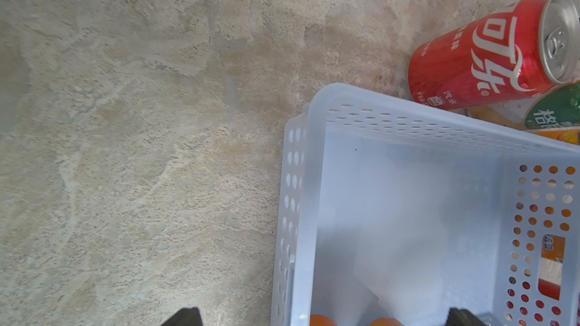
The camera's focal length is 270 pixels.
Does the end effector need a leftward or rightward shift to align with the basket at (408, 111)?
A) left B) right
B
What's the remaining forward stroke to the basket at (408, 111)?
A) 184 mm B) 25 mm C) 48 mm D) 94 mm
D
